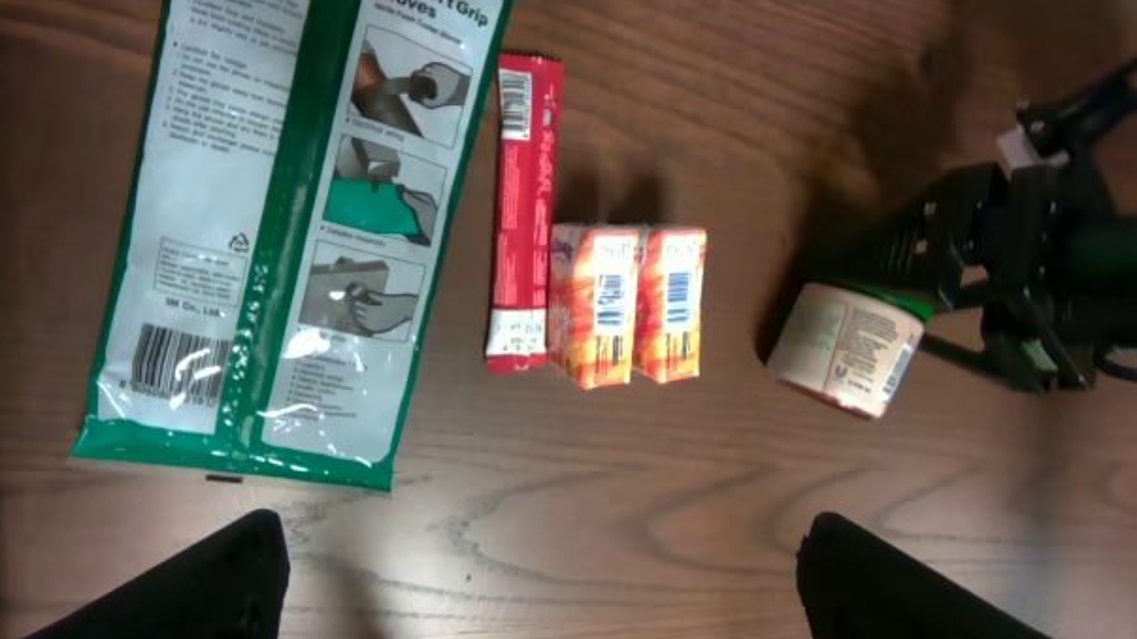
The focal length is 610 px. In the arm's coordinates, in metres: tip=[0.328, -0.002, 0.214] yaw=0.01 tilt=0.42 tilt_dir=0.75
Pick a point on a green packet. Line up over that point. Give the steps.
Green packet: at (317, 93)
Spot straight below the gripper: (397, 325)
Offset right in the image ≈ -0.031 m
Offset up in the image ≈ 0.102 m
Image right, in the arm's axes = (cos(yaw), sin(yaw)) = (cos(0.01), sin(0.01)) = (1.000, 0.010)
Image up, in the arm's axes = (-sin(yaw), cos(yaw)) = (-0.010, 1.000)
Move = offset right * image right + offset up * image up = -0.031 * (1.000, 0.010) + 0.102 * (-0.010, 1.000) = (-0.032, 0.102) m
Target = tip + move = (0.328, -0.002) + (-0.032, 0.102) = (0.296, 0.100) m
Length of the move = sqrt((-0.032)^2 + 0.102^2) = 0.107 m
Lined up before moving (within 0.02 m)? 0.107 >= 0.02, so no
